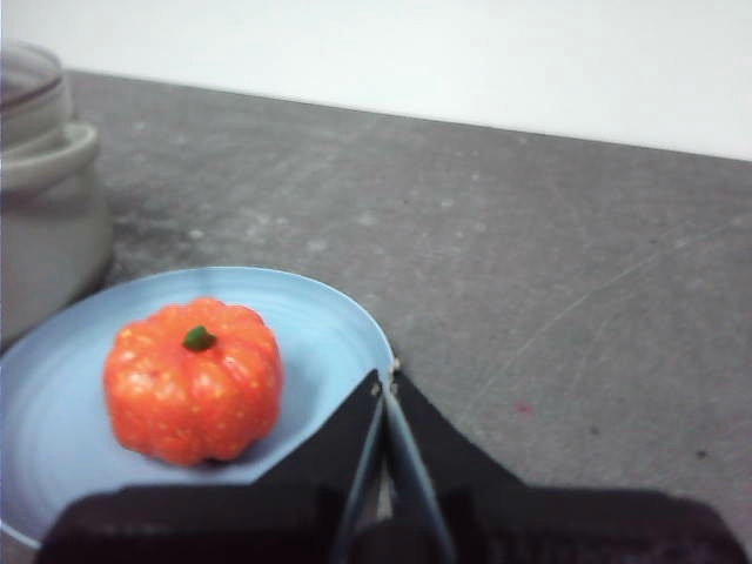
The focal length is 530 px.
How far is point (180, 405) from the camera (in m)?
0.221
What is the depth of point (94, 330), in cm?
31.3
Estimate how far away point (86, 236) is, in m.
0.314
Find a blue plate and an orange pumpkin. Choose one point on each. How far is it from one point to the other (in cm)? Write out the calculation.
Blue plate: pixel (64, 455), depth ≈ 25.0 cm
Orange pumpkin: pixel (192, 370), depth ≈ 22.8 cm
Gap across the image ≈ 8.1 cm
Depth gap = 25.0 - 22.8 = 2.2 cm
Straight-line distance = sqrt(gap across the image^2 + depth gap^2) = sqrt(8.1^2 + 2.2^2) = 8.4 cm
